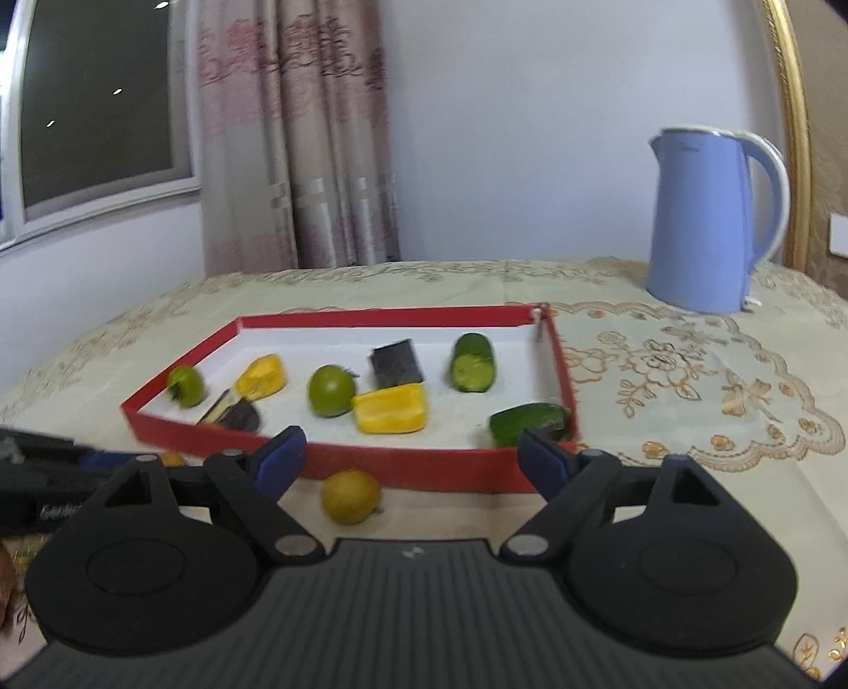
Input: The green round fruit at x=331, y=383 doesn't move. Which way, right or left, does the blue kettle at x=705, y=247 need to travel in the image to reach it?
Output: left
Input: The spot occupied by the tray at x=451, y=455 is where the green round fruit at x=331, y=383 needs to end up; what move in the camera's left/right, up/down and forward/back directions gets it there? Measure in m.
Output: right by 0.073, then down by 0.025, then back by 0.081
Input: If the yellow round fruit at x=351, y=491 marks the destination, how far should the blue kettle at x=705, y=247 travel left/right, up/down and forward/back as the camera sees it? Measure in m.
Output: left by 0.385, then down by 0.183, then back by 0.193
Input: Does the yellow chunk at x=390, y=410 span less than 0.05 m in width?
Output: yes
